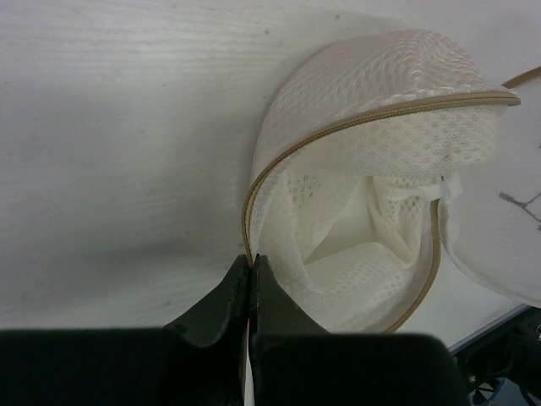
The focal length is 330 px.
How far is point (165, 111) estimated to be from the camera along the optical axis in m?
0.145

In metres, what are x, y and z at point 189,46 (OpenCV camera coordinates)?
(-0.037, -0.069, 0.142)

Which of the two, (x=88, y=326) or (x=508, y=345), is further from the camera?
(x=508, y=345)

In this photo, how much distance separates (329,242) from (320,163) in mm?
67

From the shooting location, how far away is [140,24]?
0.131m

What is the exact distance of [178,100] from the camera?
0.146 meters

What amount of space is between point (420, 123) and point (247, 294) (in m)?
0.094

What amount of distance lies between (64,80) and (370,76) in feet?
0.393

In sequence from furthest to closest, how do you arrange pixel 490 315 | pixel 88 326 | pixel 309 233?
pixel 490 315 → pixel 309 233 → pixel 88 326

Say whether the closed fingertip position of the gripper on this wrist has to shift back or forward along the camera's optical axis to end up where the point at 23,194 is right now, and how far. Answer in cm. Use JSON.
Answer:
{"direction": "back", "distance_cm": 2.1}

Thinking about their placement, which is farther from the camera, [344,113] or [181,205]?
[181,205]

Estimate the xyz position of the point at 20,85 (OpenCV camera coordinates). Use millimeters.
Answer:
(-92, -43, 117)

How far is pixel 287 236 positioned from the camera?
0.167 meters

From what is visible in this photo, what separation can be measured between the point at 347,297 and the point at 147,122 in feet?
0.461

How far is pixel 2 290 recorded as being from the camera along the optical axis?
133 millimetres

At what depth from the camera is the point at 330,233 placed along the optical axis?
0.209 meters

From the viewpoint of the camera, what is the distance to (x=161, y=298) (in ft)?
0.557

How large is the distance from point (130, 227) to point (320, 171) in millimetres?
96

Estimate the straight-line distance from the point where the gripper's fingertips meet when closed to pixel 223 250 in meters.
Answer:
0.038

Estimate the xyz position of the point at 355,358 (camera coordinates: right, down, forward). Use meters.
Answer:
(0.008, 0.015, 0.032)

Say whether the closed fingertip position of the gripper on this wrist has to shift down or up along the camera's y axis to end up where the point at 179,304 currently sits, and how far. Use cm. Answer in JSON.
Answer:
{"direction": "down", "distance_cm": 2.9}

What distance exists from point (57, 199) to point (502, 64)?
0.320 metres

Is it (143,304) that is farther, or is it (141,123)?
(143,304)

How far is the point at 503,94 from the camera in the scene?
0.400 feet

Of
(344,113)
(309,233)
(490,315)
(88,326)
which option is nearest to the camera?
(344,113)

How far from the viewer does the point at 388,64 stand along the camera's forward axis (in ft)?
0.450

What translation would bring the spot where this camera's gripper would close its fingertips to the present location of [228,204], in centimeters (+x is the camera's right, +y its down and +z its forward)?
(-1.7, -2.5, 2.6)
